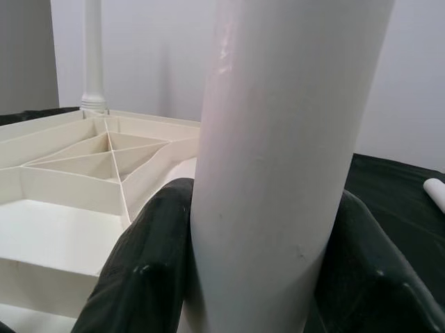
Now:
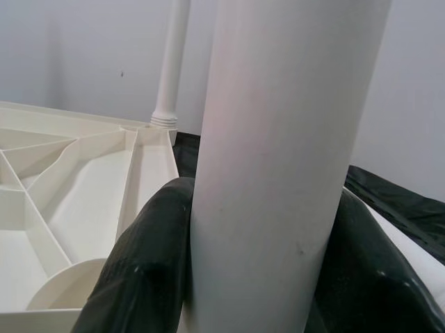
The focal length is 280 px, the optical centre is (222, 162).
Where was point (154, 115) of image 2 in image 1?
hidden
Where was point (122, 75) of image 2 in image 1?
hidden
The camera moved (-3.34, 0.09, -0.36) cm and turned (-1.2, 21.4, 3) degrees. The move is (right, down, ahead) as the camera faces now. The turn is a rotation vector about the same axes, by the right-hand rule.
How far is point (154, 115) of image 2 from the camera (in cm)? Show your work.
In image 1: hidden, so can't triangulate
Depth by eye ≈ 52.0 cm
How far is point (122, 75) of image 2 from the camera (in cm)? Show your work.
In image 1: hidden, so can't triangulate
Depth by eye ≈ 59.8 cm
